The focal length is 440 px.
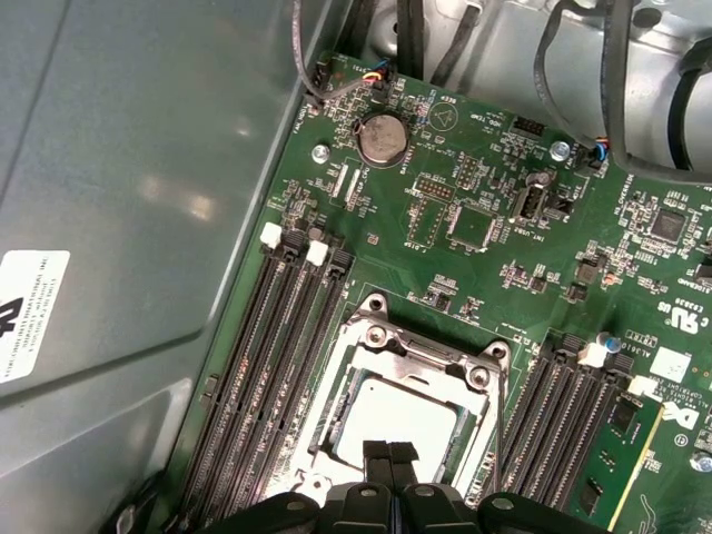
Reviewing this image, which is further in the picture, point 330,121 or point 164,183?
point 330,121

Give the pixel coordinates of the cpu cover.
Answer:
(429, 339)

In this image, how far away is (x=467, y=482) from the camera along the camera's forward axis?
188 millimetres

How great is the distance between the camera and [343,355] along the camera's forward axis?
0.19 metres

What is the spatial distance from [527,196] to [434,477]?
0.12 m

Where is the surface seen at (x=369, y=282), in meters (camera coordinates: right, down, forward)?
(0.006, 0.004, 0.192)

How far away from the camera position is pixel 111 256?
11.2cm

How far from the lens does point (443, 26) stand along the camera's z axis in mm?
202

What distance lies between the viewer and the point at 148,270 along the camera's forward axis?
0.13 meters

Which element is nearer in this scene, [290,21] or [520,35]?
[290,21]

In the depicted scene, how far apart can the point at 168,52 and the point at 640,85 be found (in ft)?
0.63

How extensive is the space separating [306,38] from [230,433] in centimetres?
17.3

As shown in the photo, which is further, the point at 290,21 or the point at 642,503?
the point at 642,503

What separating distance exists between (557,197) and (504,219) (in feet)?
0.07

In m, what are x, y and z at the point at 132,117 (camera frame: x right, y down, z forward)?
(-0.051, -0.036, 0.101)

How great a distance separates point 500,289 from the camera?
186 mm

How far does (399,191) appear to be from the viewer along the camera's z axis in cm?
19.0

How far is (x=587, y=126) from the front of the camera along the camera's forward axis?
0.19m
